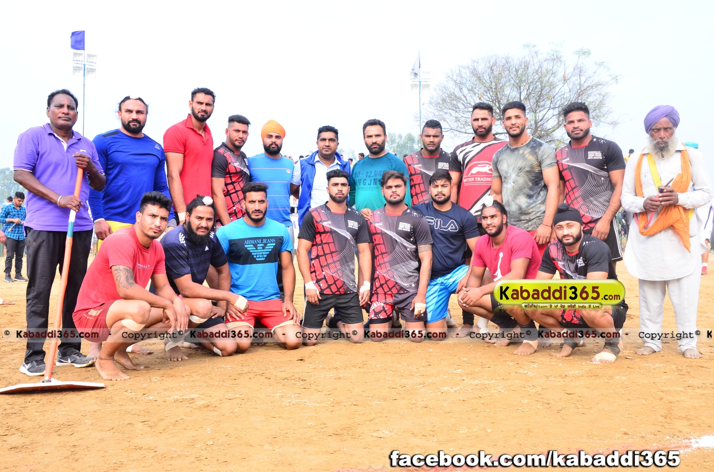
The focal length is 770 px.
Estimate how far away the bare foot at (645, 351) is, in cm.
529.0
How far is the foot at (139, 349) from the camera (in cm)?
538.0
